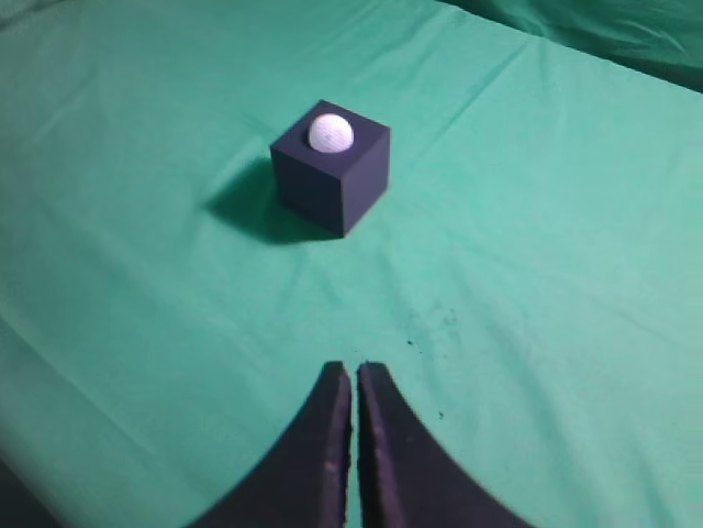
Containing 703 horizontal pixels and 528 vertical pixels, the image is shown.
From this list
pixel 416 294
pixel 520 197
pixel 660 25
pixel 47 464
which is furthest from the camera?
pixel 660 25

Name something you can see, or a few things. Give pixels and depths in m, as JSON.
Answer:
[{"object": "ball", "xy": [331, 132], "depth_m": 0.477}, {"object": "cube", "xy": [339, 183], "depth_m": 0.463}]

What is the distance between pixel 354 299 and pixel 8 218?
35.7 cm

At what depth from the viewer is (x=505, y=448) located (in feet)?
1.287

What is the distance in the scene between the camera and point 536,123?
0.626 metres

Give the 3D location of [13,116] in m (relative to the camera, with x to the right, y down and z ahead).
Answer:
(-0.405, -0.152, 0.647)

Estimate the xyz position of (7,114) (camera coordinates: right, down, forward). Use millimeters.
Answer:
(-414, -154, 649)

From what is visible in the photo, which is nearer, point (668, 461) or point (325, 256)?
point (668, 461)

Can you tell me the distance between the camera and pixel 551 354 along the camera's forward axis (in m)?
0.440

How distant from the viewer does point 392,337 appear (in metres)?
0.449

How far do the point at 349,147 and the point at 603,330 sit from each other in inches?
10.47

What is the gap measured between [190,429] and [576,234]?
0.383 meters

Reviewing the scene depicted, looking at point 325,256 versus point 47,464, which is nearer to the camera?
point 47,464

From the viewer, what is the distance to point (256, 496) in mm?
68

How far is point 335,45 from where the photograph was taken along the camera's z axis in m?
0.741

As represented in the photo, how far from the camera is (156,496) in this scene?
1.209 feet

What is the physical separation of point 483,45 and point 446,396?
0.511 metres

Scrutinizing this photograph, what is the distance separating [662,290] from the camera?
0.478m
